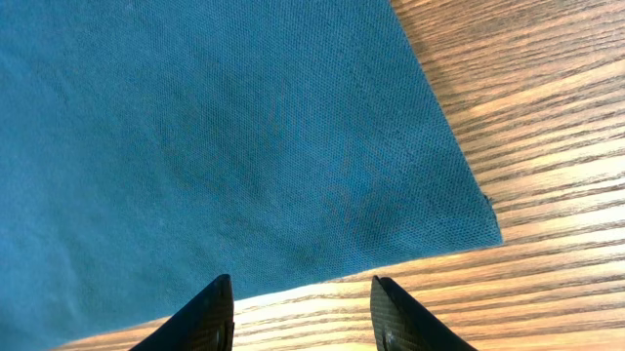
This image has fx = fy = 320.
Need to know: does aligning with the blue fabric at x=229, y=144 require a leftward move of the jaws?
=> yep
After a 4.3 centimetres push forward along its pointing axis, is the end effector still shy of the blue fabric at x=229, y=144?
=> yep
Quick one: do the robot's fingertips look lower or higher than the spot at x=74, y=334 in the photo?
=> higher
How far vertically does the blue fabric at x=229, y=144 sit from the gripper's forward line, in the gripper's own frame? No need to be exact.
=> up by 2 centimetres
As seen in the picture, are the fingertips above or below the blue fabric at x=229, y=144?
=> below
